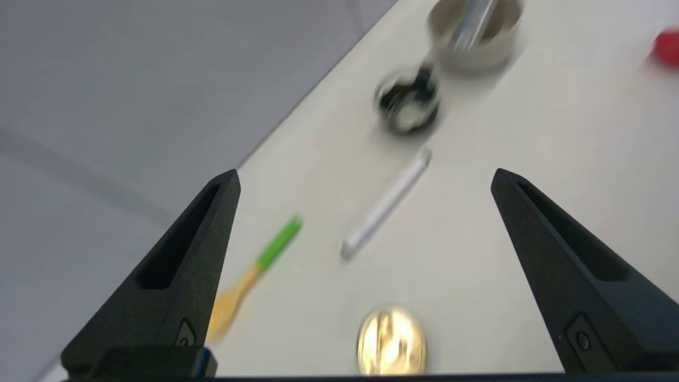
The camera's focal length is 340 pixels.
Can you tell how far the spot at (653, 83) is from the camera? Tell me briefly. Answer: Somewhere near 369 mm.
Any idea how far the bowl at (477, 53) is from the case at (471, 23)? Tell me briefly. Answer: Best guess: 56 mm.
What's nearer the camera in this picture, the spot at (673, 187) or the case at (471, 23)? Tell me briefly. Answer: The spot at (673, 187), it seems.
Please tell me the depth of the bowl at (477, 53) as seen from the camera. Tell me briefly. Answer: Its depth is about 432 mm.
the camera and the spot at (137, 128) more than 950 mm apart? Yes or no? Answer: No
